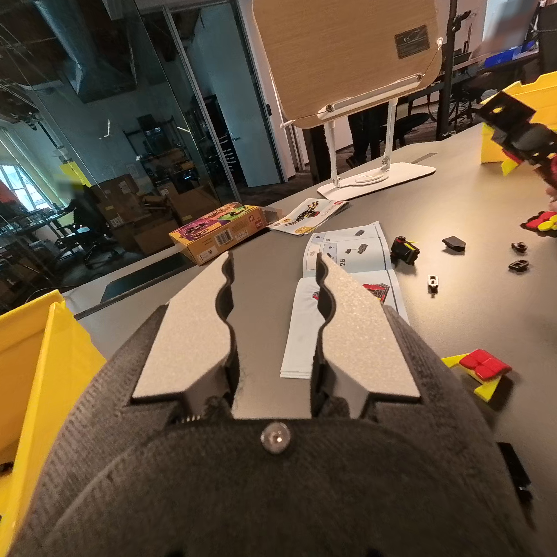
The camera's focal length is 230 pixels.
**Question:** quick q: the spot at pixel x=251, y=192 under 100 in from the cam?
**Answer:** no

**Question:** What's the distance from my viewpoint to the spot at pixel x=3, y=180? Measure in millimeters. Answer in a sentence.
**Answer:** Relative to the camera, the spot at pixel x=3, y=180 sits at a depth of 3832 mm.

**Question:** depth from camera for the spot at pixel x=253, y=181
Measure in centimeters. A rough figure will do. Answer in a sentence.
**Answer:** From the viewpoint of this photo, the spot at pixel x=253, y=181 is 467 cm away.

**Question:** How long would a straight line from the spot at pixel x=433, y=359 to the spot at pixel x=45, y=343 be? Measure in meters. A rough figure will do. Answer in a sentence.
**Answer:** A string stretched from the spot at pixel x=433, y=359 to the spot at pixel x=45, y=343 would measure 0.20 m.

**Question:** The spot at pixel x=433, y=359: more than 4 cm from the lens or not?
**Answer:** yes

